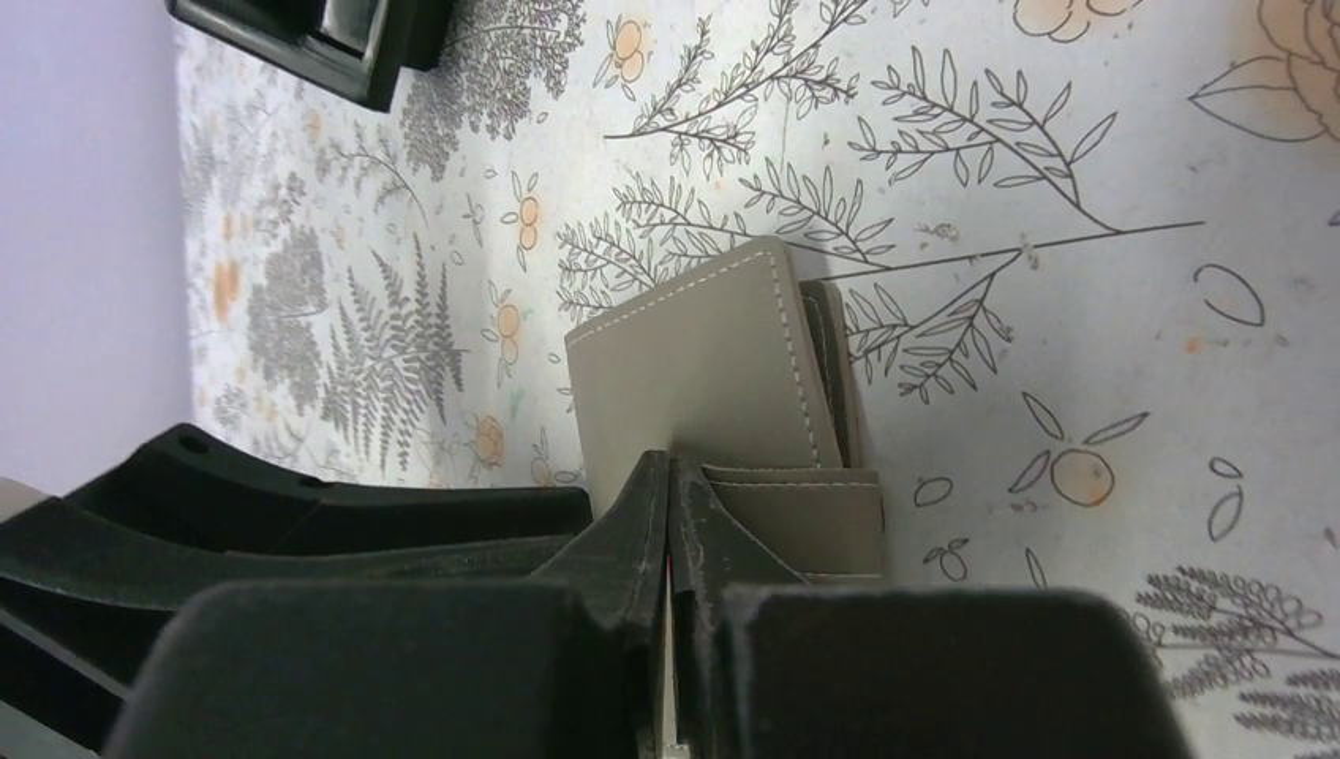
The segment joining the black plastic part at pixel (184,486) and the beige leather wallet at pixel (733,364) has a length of 15 cm.
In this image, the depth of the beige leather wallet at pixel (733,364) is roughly 14 cm.
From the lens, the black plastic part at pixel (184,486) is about 18 cm away.
